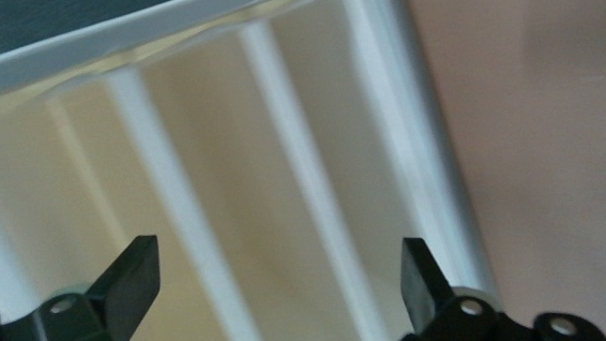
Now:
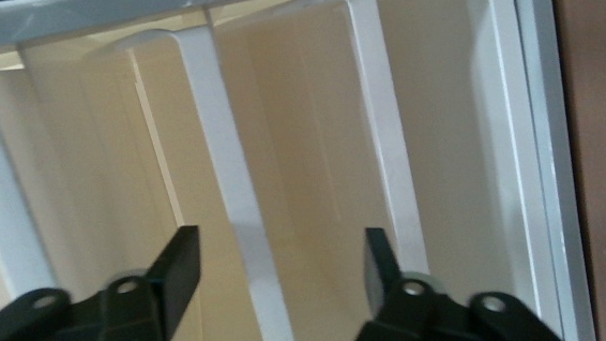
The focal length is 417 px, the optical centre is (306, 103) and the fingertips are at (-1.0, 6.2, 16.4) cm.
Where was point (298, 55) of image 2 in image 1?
[211, 76]
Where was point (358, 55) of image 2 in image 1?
[262, 67]
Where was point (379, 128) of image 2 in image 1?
[289, 122]
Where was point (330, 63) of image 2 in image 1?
[240, 78]
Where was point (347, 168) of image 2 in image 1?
[271, 162]
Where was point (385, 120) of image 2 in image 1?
[293, 115]
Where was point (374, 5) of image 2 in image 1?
[268, 27]
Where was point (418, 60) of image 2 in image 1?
[313, 65]
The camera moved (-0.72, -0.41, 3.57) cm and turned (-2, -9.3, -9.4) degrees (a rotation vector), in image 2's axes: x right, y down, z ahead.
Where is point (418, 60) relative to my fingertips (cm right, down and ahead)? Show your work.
Match in image 1: (313, 65)
Lens distortion: small
With the camera's turn undone = (313, 65) rotated by (2, 9.3, 9.4) degrees = (389, 57)
Disparity in x = 389 − 418 = -29 px
Pixels from centre = 389 − 306 = 83 px
Depth = (focal length × move right − pixels from centre × move ahead) / disparity = (417 × (-0.72) − 83 × 3.57) / (-29) = (-300.24 − 296.31) / (-29) = -596.55 / (-29) = 20.6 cm
Right of the camera = (x − centre x) × depth / focal length = (418 − 306) × 20.6 / 417 = 5.5 cm
Down from the camera = (y − centre y) × depth / focal length = (60 − 103) × 20.6 / 417 = -2.1 cm
Offset = (right, down, depth) − fingertips = (5.5, -2.1, 20.6) − (-1.0, 6.2, 16.4) = (6.5, -8.3, 4.2) cm
If I closed now, would that point be between the fingertips? no
